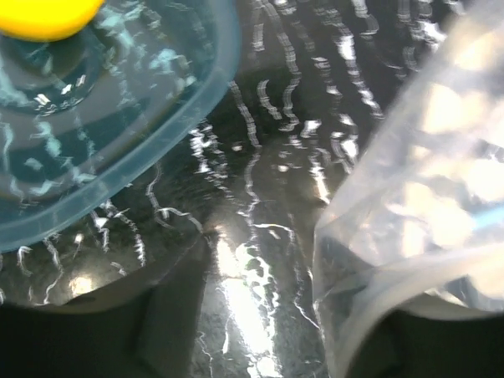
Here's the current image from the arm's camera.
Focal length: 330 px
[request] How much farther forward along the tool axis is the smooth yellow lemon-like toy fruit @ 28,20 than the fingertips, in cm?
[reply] Approximately 15.1cm
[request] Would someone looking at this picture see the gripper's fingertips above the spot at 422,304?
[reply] Yes
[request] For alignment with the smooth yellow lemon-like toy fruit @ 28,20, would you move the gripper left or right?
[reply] Left
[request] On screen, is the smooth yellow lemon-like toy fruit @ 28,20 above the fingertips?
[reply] Yes
